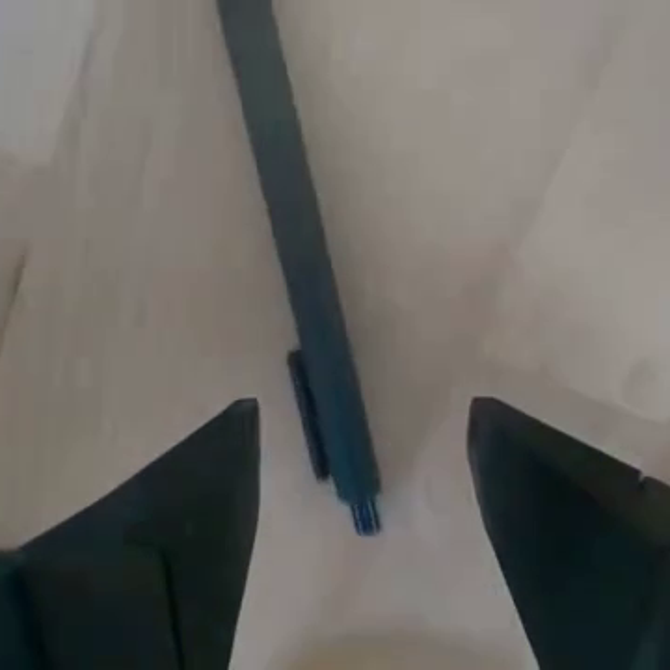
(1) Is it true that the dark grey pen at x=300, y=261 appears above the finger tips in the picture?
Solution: yes
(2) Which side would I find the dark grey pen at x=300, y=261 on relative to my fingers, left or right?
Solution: left
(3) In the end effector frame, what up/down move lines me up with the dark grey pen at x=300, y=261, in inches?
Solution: up by 1.2
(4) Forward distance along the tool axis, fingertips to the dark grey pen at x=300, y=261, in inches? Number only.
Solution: 0.4
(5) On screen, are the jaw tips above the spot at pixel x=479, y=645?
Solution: yes
